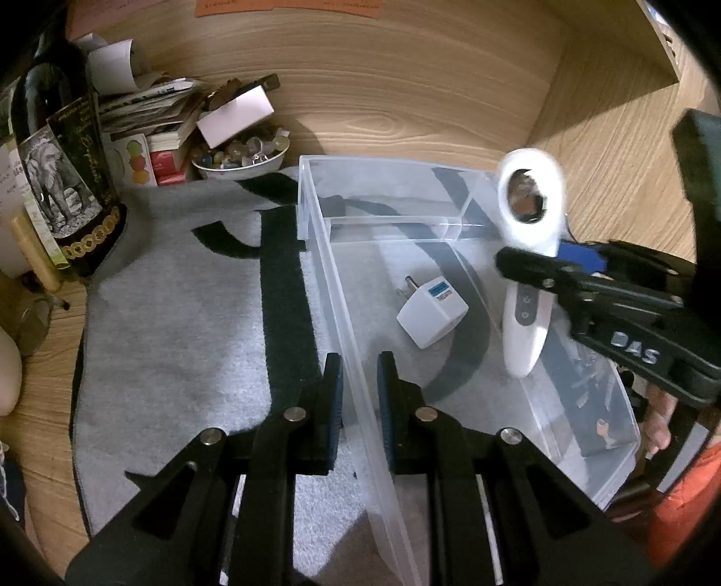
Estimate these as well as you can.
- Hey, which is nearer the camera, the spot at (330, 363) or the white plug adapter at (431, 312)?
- The spot at (330, 363).
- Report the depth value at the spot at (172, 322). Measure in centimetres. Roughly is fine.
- Its depth is about 16 cm.
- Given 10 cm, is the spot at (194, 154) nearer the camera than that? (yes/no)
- No
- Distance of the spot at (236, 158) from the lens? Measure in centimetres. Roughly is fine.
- That's 22 cm.
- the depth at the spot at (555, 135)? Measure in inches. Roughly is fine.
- 13 in, roughly.
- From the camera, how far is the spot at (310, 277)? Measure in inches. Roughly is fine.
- 8 in from the camera.
